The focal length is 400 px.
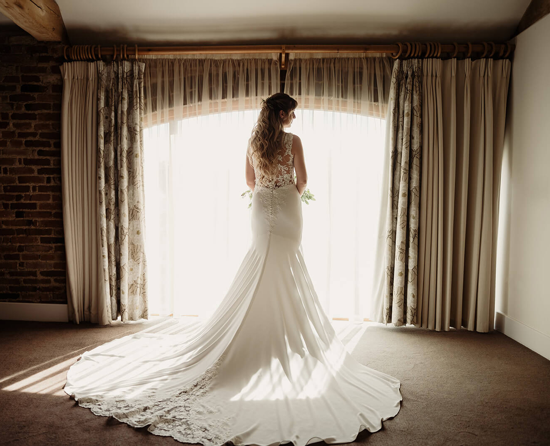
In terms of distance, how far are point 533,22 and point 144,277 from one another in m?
4.05

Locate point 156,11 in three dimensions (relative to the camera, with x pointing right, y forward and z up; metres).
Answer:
(-1.06, 3.60, 1.88)

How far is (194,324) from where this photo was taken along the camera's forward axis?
12.3ft

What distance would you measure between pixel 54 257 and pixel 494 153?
167 inches

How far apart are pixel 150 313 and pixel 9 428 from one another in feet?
6.44

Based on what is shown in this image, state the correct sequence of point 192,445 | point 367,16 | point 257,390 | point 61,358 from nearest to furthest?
point 192,445
point 257,390
point 61,358
point 367,16

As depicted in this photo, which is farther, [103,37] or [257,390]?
[103,37]

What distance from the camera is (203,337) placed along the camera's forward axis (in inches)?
106

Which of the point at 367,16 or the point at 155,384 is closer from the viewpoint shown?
the point at 155,384

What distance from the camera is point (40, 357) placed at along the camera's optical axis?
9.87ft

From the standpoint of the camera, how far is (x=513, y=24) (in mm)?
3602

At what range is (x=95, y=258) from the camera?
3844 mm

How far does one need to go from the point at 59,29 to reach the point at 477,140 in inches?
155

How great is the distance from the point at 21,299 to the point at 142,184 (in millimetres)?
1684

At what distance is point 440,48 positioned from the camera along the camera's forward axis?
358 cm

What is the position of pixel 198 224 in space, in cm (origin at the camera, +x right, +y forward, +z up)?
(-74, 394, -2)

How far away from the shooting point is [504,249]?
3688mm

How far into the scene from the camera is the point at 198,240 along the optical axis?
3945 millimetres

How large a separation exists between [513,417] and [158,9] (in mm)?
4006

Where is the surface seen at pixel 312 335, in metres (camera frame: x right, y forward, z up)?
(0.24, 2.55, -0.71)

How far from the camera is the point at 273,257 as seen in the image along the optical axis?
2678mm

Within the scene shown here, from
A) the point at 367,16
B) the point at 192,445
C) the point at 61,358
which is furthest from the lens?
the point at 367,16

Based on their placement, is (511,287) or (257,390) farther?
(511,287)
